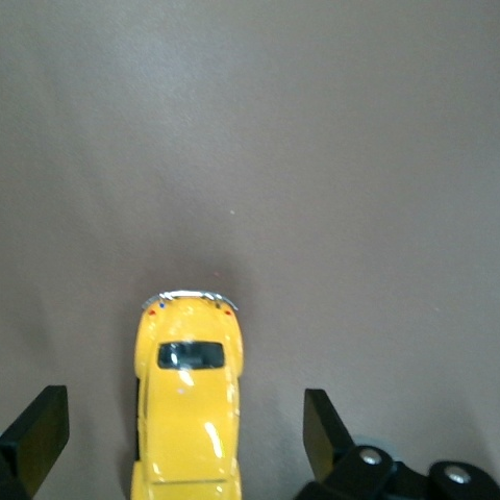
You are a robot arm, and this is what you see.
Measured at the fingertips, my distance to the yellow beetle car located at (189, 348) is 2.1 cm.
